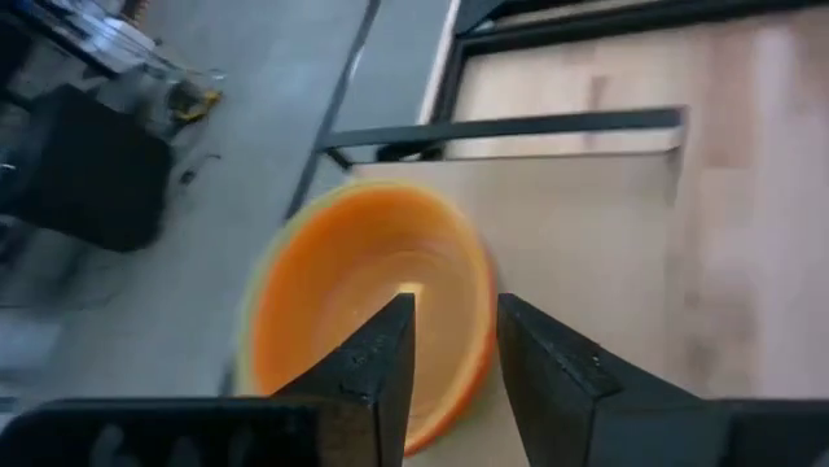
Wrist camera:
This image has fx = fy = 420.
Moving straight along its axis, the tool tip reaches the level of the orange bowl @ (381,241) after 10.6 cm.
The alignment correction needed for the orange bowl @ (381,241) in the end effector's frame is 2.9 cm left and 2.1 cm down.
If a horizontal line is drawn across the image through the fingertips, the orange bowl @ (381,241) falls above it.
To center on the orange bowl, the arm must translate left.
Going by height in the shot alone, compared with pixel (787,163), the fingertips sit lower.
